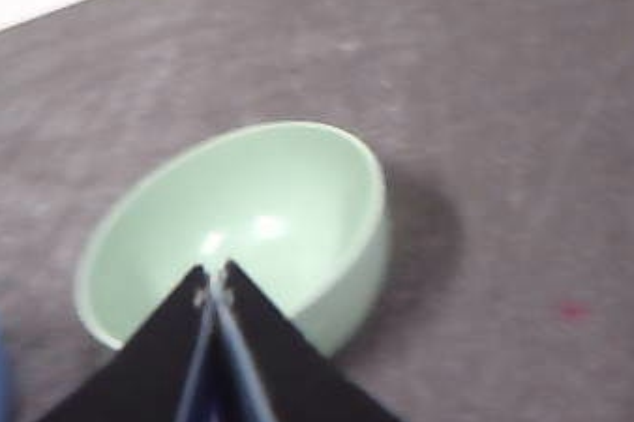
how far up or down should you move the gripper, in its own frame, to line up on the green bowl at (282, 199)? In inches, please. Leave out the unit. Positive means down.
4.2
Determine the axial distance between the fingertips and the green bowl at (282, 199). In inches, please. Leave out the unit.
9.7
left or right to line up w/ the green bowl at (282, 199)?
right
